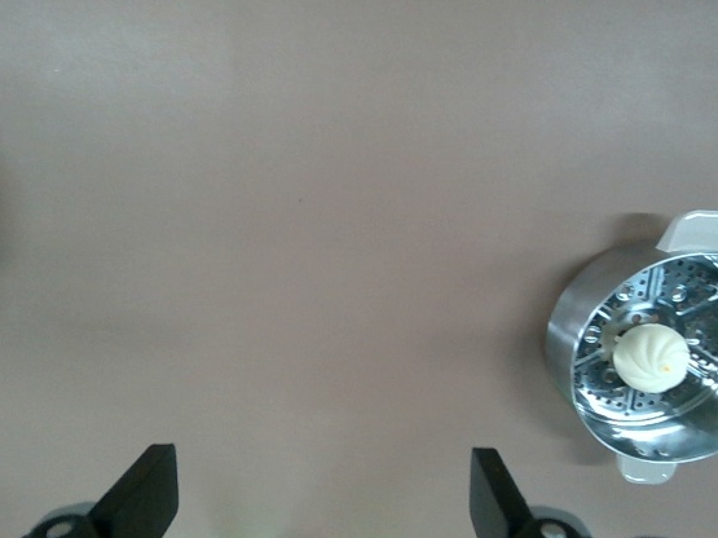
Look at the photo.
[request] Tell me how far into the scene the spot at [30, 1] sits, measured from the camera. [inches]
[reply] roughly 20 in
[request] From the camera, how far is the white bun in inches?
[reply] roughly 21 in
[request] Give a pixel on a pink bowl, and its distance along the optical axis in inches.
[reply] can't see any pink bowl
